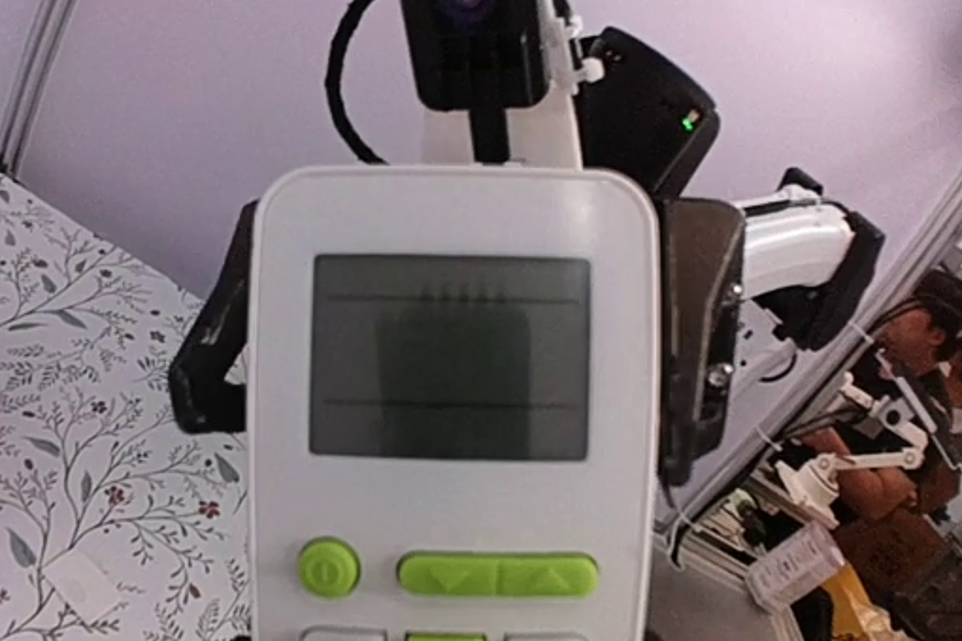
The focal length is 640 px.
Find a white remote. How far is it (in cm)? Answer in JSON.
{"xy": [457, 319], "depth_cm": 8.3}
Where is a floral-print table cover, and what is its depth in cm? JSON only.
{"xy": [10, 436], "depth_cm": 39.9}
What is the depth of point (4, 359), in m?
0.45
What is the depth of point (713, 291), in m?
0.13
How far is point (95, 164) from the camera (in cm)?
68.9
